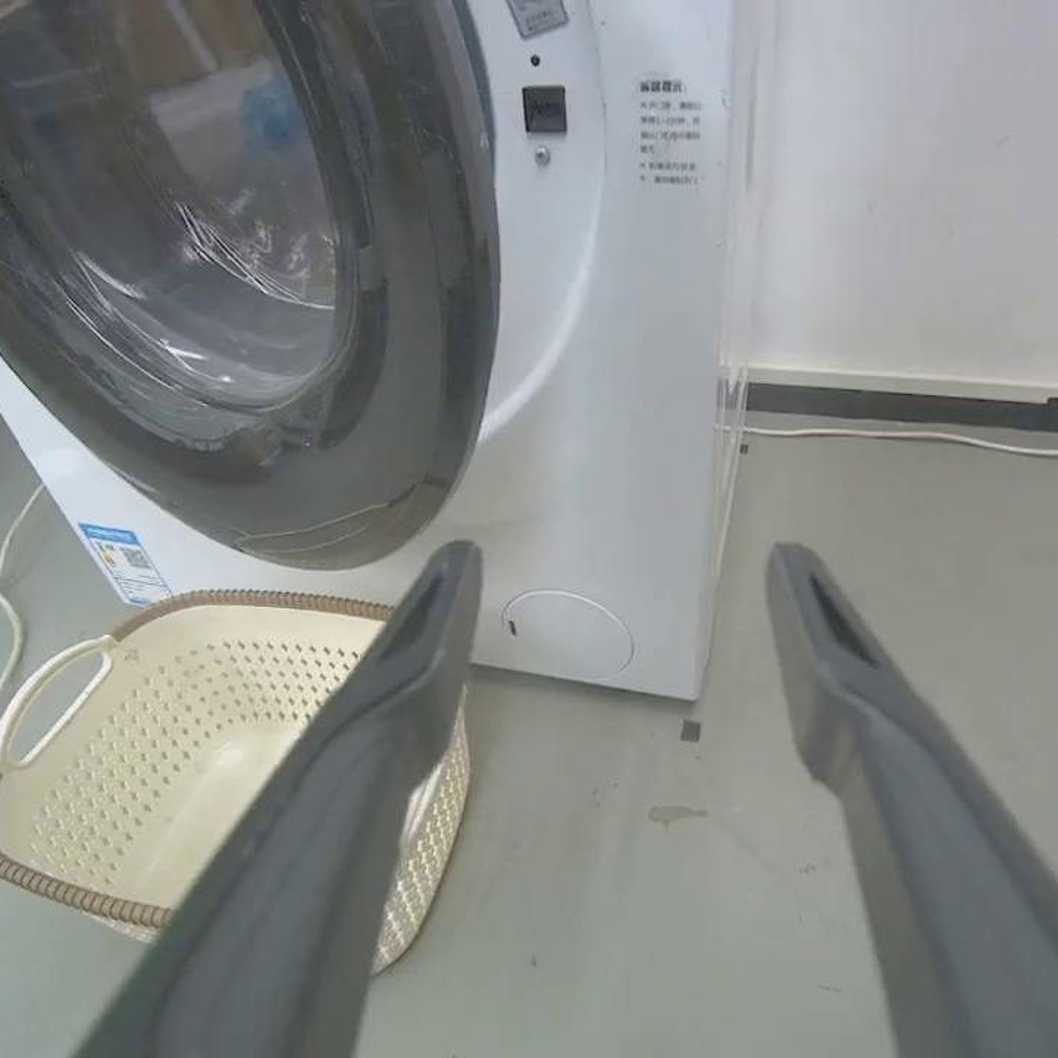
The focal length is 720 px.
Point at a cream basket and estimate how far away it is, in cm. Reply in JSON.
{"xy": [100, 813], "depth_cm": 53.6}
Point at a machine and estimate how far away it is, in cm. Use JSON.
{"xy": [231, 252], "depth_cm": 49.4}
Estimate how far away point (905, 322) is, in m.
0.90
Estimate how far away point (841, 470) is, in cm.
92.2
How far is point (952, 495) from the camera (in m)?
0.87
